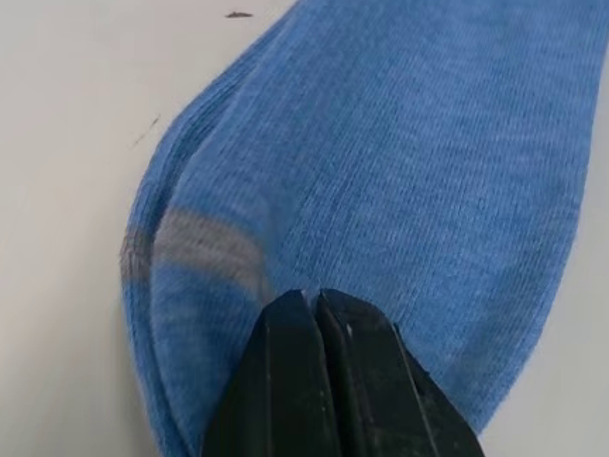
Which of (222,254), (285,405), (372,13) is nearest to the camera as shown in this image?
(285,405)

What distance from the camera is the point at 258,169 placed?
104 millimetres

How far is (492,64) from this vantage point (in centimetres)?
14.0

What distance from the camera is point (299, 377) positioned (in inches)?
2.58

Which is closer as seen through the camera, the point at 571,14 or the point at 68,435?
the point at 68,435

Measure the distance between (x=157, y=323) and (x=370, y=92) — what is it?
0.073 meters

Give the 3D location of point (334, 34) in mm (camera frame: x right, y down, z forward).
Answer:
(7, -43, 127)

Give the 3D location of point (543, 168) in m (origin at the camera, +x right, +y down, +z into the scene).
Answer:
(0.052, -0.013, 0.126)

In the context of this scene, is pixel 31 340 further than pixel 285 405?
Yes

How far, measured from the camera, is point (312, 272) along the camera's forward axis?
0.103m

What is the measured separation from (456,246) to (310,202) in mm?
30

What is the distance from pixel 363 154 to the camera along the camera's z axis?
11.9 cm

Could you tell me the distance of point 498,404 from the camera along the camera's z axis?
0.328ft

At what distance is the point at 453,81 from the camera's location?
0.445ft

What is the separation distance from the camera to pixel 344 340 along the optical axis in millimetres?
71

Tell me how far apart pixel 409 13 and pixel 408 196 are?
0.173 feet

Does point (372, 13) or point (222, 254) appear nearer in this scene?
point (222, 254)

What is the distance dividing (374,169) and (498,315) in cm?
3.8

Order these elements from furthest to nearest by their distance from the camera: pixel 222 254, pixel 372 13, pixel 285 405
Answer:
pixel 372 13, pixel 222 254, pixel 285 405

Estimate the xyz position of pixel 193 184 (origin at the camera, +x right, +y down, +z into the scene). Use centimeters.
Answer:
(-1.9, -0.8, 9.6)

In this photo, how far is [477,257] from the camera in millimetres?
113

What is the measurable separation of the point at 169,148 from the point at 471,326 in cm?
6.7

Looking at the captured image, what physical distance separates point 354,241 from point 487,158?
0.038 meters
